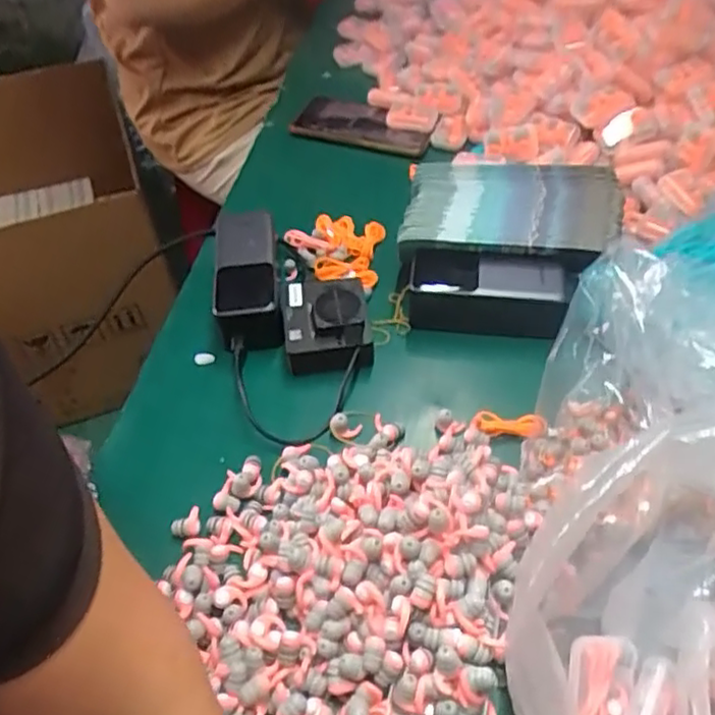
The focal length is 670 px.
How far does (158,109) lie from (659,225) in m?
0.85

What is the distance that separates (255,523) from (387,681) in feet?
0.45

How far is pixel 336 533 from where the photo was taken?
1.413 ft

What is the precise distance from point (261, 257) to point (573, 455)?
1.011 feet

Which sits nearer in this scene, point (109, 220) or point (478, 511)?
point (478, 511)

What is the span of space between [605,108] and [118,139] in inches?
49.70

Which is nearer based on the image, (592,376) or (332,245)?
(592,376)

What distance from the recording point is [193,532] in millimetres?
474

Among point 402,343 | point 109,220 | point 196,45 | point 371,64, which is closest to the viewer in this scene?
point 402,343

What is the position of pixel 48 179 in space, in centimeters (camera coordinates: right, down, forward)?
(-78.8, -45.3, 170.5)

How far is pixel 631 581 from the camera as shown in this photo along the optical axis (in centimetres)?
39.9

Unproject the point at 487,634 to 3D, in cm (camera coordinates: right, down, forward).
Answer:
(7.6, 16.2, 39.3)

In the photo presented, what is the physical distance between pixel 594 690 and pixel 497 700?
0.07 m

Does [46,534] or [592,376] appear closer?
[46,534]

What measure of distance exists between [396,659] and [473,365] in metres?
0.25

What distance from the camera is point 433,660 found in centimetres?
38.8

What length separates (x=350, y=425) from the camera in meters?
0.53

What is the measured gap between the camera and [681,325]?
0.41 m

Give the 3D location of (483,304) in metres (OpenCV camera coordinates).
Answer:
(0.105, -0.045, 0.557)

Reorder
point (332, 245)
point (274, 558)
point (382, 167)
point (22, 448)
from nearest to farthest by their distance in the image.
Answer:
point (22, 448)
point (274, 558)
point (332, 245)
point (382, 167)

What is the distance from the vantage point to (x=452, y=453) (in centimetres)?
49.5

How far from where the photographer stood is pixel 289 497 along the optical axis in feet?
1.56

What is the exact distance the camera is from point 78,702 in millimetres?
235
